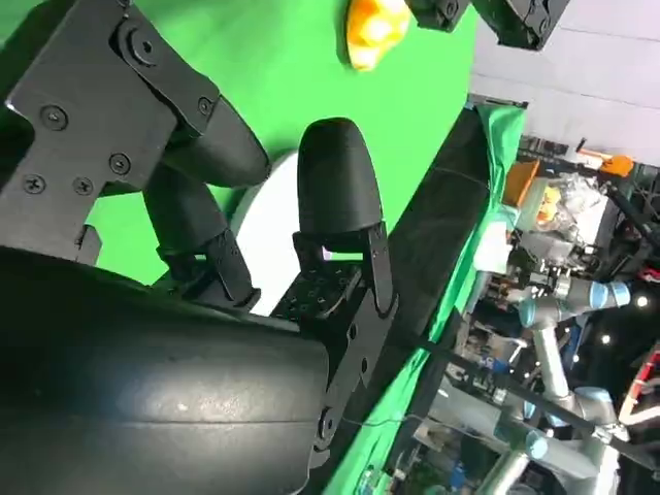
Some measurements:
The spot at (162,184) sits 13.2 cm from the camera.
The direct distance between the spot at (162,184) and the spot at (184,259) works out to 2.7 cm.
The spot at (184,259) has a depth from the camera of 14.1 cm.
